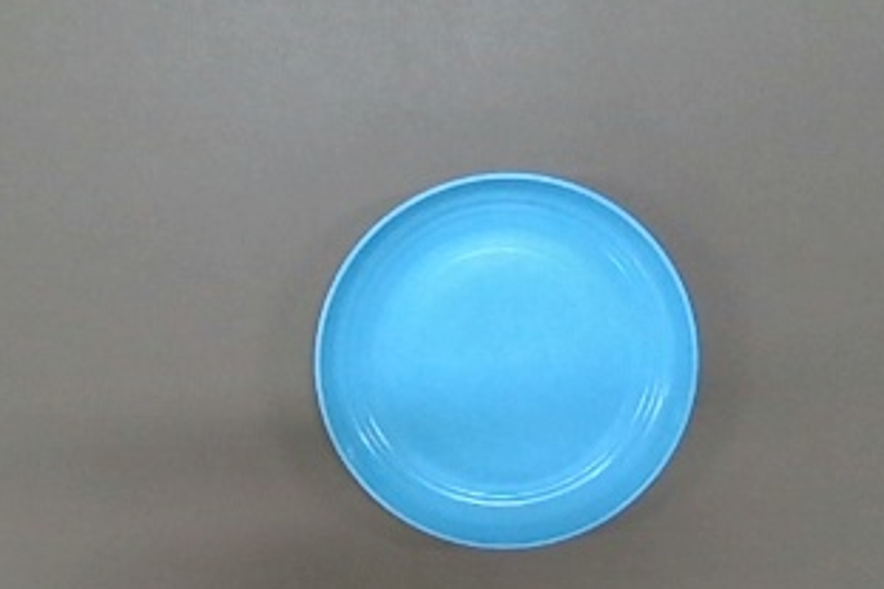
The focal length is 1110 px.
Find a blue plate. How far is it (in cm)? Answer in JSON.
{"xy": [504, 328], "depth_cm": 58.5}
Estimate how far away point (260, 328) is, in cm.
59.3
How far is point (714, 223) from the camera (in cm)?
57.9
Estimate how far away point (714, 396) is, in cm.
59.5
